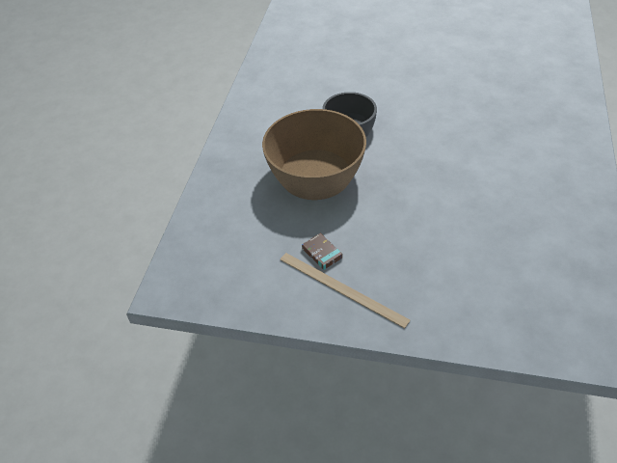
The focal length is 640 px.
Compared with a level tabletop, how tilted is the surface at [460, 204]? Approximately 0°.
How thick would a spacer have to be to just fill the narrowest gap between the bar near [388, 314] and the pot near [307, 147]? Approximately 12.2 cm.
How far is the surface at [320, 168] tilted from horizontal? Approximately 0°.
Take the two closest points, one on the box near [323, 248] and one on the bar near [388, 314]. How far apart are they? Approximately 0.6 cm.
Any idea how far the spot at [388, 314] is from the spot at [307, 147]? Approximately 41.4 cm.
